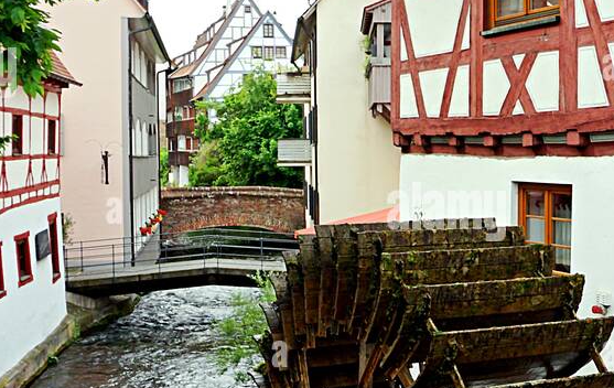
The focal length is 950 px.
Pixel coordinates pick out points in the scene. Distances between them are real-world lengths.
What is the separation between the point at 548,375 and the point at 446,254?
1.18 meters

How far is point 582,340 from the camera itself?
6.34 metres

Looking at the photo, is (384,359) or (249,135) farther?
(249,135)

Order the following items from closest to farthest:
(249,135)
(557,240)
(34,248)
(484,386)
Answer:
(484,386) → (557,240) → (34,248) → (249,135)

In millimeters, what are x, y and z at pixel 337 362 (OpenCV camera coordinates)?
(311, 1694, 9545)

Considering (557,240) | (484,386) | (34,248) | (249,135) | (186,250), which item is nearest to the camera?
(484,386)

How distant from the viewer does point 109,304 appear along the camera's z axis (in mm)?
28499

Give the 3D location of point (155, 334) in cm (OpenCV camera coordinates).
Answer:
(-413, 392, 2702)

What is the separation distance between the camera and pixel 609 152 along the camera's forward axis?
24.1 feet

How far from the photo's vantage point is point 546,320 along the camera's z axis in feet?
22.4

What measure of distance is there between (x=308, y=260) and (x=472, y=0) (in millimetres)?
2933

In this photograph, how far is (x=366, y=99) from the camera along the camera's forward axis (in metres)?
23.6

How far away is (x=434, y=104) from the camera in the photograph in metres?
9.76

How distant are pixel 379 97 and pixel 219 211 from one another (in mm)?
22231

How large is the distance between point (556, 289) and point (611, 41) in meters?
2.02

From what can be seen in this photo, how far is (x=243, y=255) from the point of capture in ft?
98.2

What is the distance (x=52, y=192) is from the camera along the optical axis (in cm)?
2518

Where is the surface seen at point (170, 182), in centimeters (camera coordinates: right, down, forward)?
(-900, -69, 6606)

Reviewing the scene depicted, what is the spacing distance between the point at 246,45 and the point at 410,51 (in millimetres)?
55372

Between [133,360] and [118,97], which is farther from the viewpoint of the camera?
[118,97]

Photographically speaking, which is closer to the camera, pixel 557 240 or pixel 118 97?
pixel 557 240

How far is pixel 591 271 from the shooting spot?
25.0 feet

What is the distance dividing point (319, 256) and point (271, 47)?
5784 centimetres
